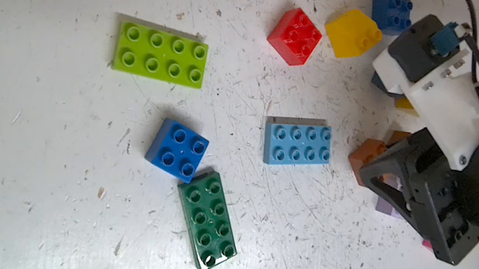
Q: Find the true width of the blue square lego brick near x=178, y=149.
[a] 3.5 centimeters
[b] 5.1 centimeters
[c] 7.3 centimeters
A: a
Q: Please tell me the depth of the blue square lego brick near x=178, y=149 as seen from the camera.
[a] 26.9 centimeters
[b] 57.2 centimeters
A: a
